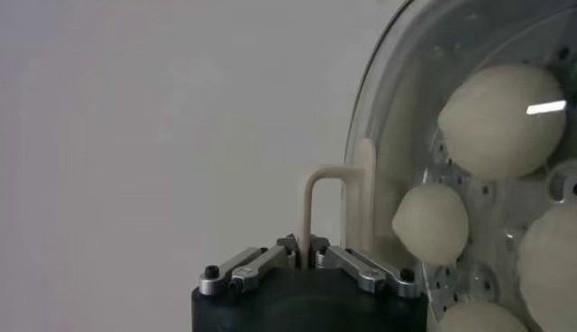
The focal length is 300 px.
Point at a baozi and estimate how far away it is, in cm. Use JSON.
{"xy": [500, 117], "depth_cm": 17.5}
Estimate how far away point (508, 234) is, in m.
0.206
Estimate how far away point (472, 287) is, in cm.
23.5
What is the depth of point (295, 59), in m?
0.522
